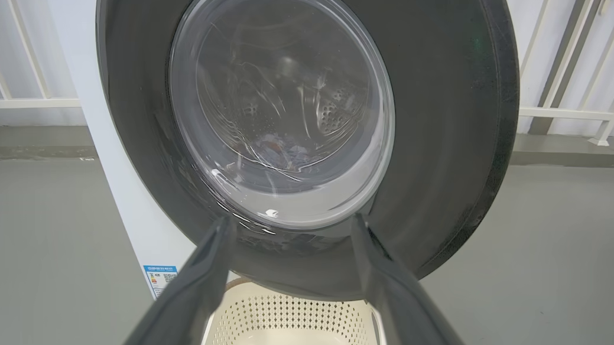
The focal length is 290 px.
The camera is separated from the spot at <512, 42> by 185 mm.
The distance between the lens and the basket near <291, 327> is 571 mm.
Between the spot at <502, 318> and the basket near <291, 327>, the distance is 442 mm.
The scene depth at the spot at <69, 285> is 643 mm.
The estimated depth of the spot at <67, 32> from the camera is 320 mm.
